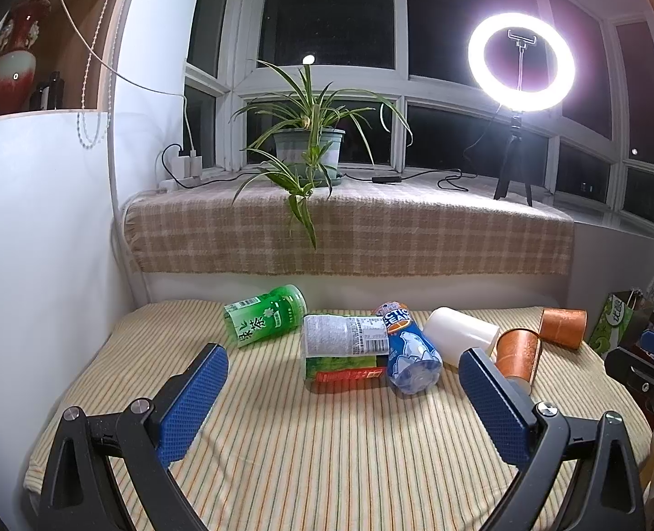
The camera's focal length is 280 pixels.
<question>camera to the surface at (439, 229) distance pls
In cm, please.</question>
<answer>44.5 cm</answer>
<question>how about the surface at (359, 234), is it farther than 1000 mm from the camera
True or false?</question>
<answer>false</answer>
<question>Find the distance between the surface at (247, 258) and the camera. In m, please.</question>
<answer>0.470 m</answer>
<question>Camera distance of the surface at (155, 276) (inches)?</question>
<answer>19.3 in</answer>
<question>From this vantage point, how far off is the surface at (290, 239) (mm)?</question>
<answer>456 mm</answer>
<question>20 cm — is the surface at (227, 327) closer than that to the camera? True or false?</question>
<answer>false</answer>
